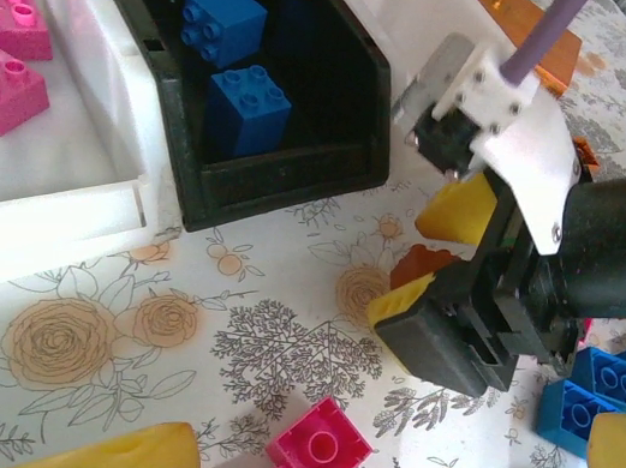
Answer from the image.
If a cloth is pulled across the picture starting from the left edge, which gets covered first: the blue brick seen at (224, 27) or the pink brick seen at (322, 449)? the blue brick
Which way should a wrist camera swing, right or left, to re-center its view from the pink brick seen at (322, 449) to the blue brick seen at (224, 27)? left
Reading the image line by line, starting at the top like a page of text, which of the pink brick seen at (322, 449) or the blue brick seen at (224, 27) comes later? the pink brick
